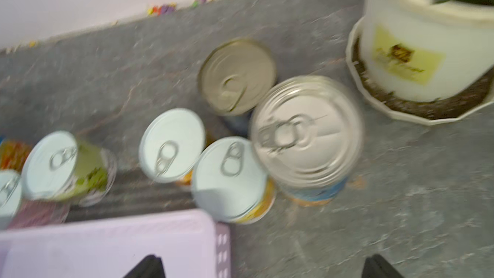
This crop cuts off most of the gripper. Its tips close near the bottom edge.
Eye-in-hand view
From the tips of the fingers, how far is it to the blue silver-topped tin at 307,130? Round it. ~11 cm
